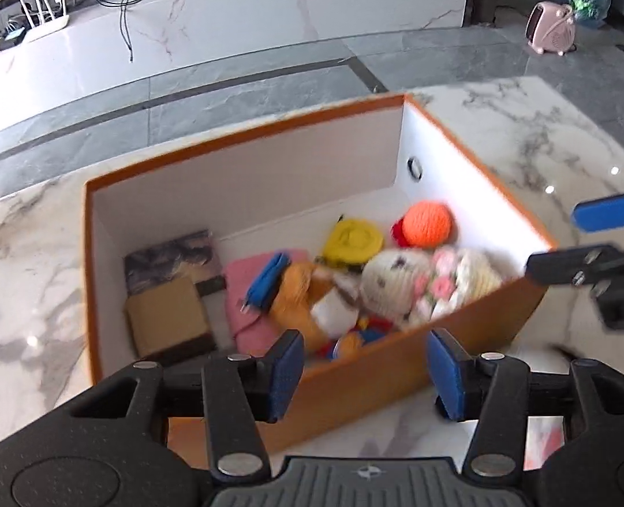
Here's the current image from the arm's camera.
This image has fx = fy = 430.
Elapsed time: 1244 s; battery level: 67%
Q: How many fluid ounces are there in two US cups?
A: 16 fluid ounces
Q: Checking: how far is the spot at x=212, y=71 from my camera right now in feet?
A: roughly 4.9 ft
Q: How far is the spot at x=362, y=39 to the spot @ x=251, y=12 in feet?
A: roughly 1.6 ft
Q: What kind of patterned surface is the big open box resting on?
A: A white marble-look surface with grey veins
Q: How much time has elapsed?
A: 1244 s
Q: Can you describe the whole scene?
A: A black gripper with blue pads reaches toward an open box on a white marbled surface. Inside the box are colourful soft and knitted items, a pink flat item and a small brown box. Grey floor tiles and a small pink object are visible in the background.
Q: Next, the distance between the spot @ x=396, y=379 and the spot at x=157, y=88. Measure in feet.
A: roughly 4.9 ft
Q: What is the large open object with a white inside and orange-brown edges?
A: A box
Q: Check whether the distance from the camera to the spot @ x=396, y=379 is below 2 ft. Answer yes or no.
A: yes
